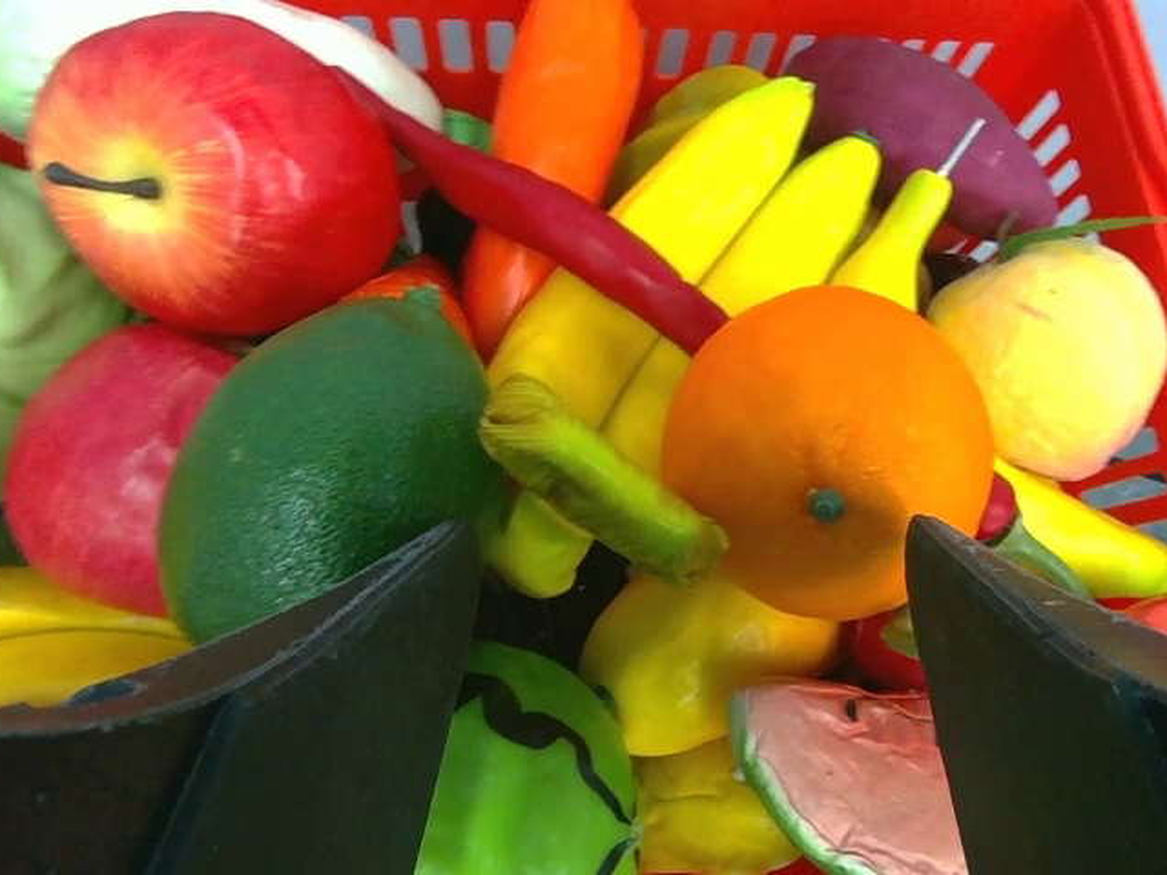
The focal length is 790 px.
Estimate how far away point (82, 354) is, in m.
0.190
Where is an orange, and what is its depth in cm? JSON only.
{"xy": [830, 436], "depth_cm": 15.0}
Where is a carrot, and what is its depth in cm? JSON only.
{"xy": [577, 53], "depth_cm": 24.0}
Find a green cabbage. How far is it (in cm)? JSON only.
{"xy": [13, 305], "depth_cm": 19.2}
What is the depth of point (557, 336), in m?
0.224
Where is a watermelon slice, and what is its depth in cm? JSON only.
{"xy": [839, 764], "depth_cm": 17.7}
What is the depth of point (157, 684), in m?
0.077
